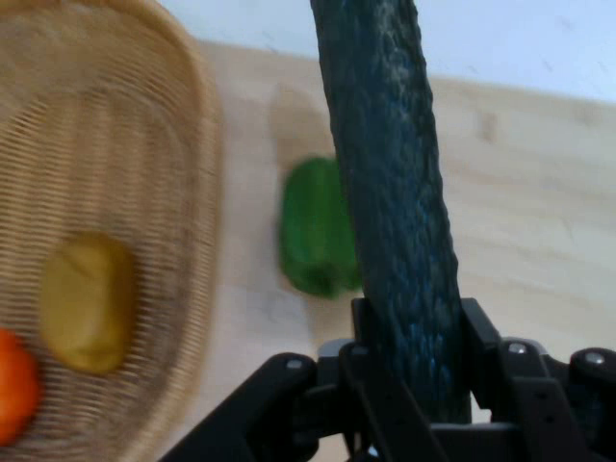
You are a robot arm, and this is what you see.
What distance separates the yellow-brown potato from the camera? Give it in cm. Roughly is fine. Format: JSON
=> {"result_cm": 36}
